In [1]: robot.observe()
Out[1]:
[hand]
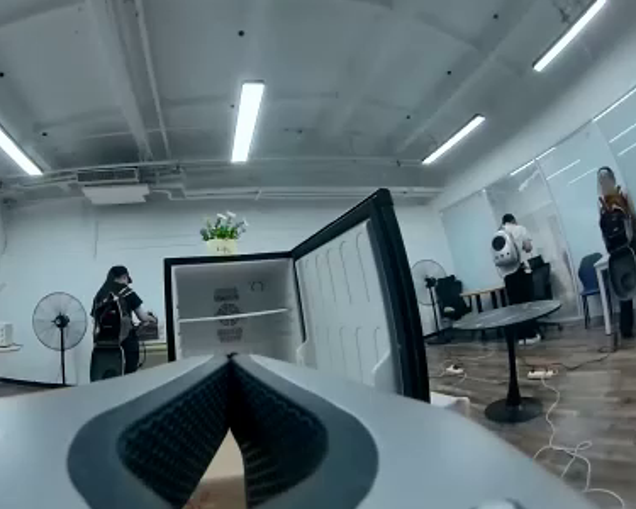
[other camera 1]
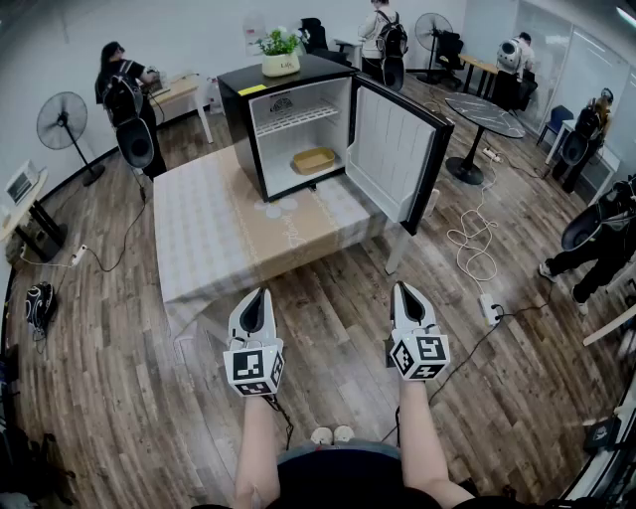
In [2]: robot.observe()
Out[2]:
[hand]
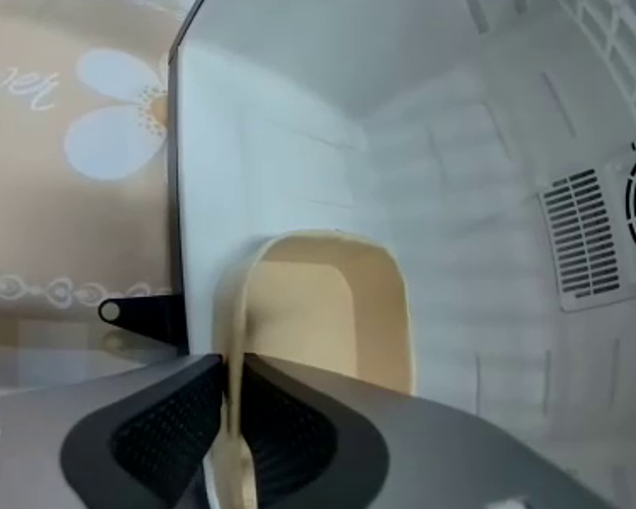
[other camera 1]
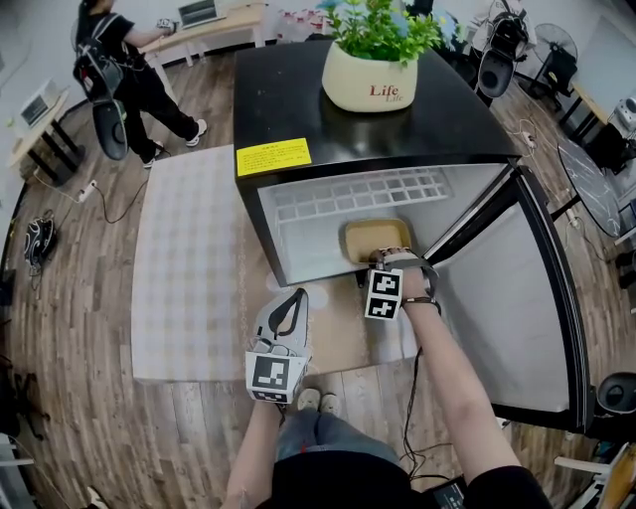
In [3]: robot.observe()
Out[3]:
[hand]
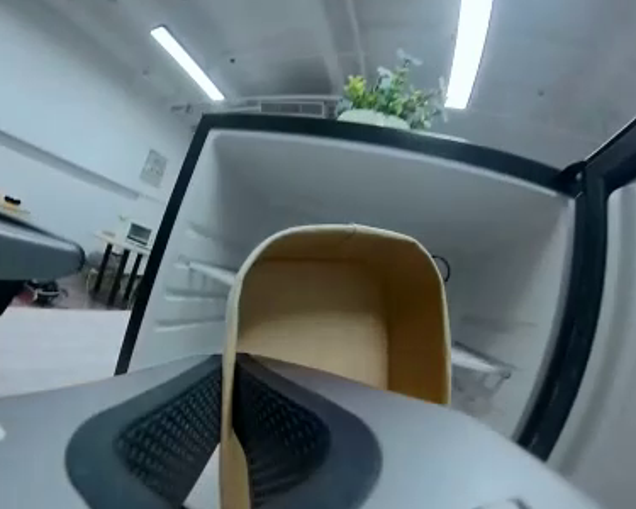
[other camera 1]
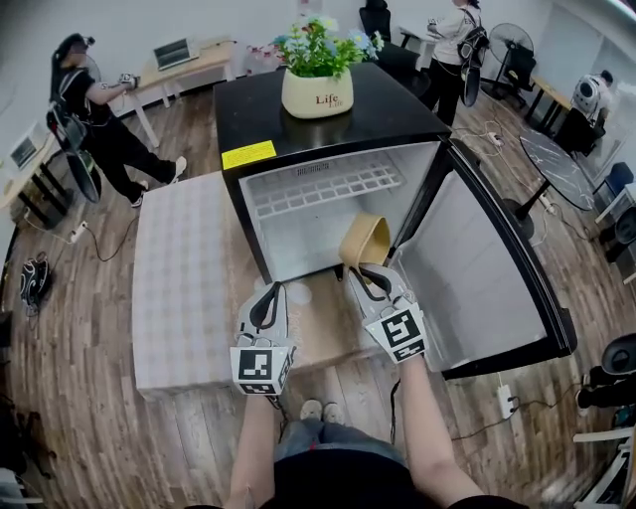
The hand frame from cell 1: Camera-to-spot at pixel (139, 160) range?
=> 2.98 m
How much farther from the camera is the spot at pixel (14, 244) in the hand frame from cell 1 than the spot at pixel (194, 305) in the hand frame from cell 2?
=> 2.12 m
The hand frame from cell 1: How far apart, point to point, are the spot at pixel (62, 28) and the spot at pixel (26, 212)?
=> 3.32 m
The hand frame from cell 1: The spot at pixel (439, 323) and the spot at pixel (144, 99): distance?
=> 5.68 m
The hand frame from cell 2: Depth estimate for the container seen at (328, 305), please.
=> 0.17 m
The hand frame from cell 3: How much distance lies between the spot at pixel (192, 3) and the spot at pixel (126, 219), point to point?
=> 2.71 m
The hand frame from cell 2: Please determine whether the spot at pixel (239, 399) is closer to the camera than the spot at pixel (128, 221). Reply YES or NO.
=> YES
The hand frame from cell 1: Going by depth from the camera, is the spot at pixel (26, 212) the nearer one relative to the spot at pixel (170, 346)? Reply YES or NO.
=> NO
